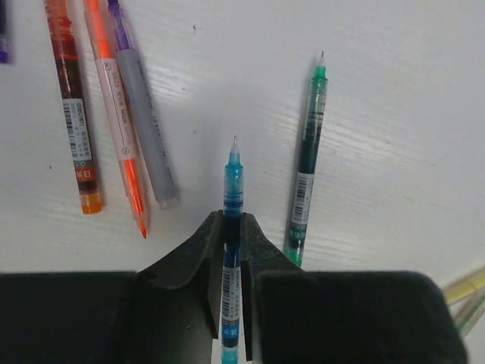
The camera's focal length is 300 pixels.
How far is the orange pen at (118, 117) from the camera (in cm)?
14.3
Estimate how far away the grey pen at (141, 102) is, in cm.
14.3
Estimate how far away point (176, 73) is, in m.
0.151
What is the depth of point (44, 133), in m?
0.148
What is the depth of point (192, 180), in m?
0.164
